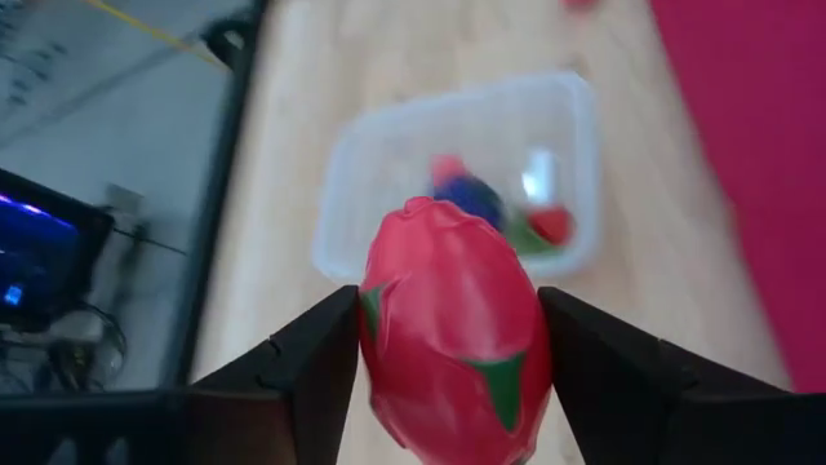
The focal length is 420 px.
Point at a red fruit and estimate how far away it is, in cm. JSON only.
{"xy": [551, 221], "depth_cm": 22.8}
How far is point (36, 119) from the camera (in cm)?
360.5
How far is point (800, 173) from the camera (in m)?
0.20
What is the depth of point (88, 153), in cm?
291.0
